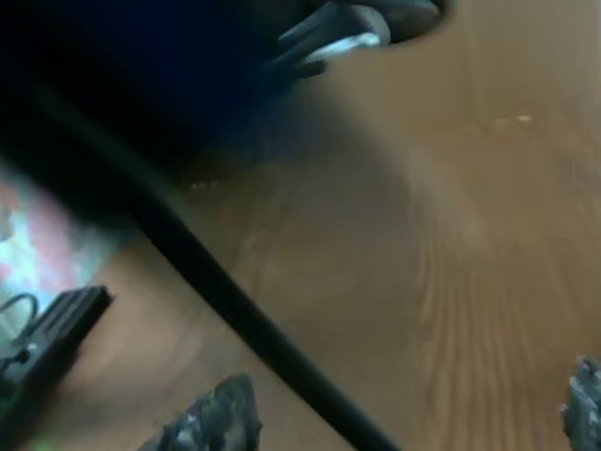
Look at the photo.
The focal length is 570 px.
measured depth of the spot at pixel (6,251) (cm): 120.6
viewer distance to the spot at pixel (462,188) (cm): 75.2
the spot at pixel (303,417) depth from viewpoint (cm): 47.3
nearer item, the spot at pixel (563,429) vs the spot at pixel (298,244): spot at pixel (563,429)
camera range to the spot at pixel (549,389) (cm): 41.4
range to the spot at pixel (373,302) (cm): 58.3
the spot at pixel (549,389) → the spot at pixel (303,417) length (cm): 19.8
